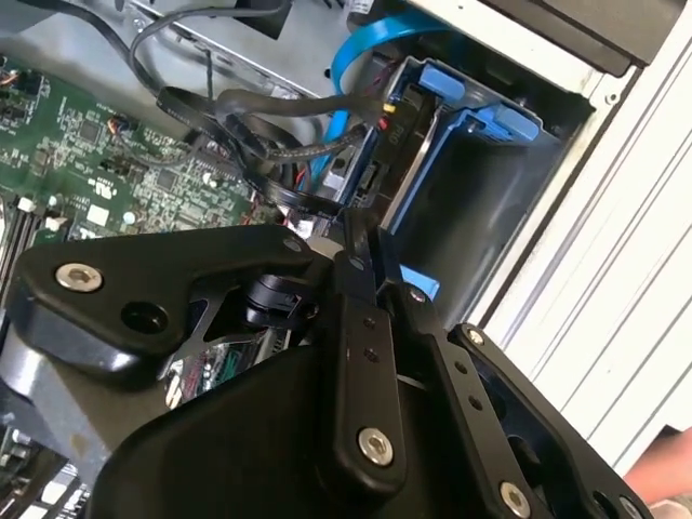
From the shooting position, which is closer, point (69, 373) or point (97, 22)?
point (69, 373)

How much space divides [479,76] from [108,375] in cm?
15.6

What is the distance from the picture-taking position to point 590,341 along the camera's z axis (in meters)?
0.356

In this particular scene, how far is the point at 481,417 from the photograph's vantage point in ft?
0.264

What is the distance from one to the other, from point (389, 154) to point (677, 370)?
360 millimetres

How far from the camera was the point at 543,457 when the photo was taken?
0.297ft

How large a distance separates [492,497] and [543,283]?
0.311 m

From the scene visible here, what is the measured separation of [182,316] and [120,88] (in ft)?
0.926

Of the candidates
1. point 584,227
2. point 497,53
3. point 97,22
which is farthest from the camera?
point 584,227

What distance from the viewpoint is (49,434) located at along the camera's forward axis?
2.74 inches

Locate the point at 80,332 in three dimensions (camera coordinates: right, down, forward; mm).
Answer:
(-40, 11, 64)

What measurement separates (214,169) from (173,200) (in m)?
0.038

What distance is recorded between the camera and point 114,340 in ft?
0.213

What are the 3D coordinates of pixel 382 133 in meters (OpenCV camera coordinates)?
(0.015, -0.047, 0.164)

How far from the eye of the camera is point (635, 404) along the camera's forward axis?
0.373 metres

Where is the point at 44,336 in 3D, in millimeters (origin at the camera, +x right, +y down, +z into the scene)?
(-47, 12, 66)

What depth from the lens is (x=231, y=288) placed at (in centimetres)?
9.8

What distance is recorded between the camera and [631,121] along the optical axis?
0.306 metres

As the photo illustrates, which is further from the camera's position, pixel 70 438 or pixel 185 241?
pixel 185 241

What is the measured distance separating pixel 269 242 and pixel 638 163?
1.053ft

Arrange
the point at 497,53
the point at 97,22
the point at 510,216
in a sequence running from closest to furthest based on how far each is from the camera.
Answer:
1. the point at 497,53
2. the point at 510,216
3. the point at 97,22

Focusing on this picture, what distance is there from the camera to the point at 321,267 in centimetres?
11.7

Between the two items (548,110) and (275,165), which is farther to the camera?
(275,165)
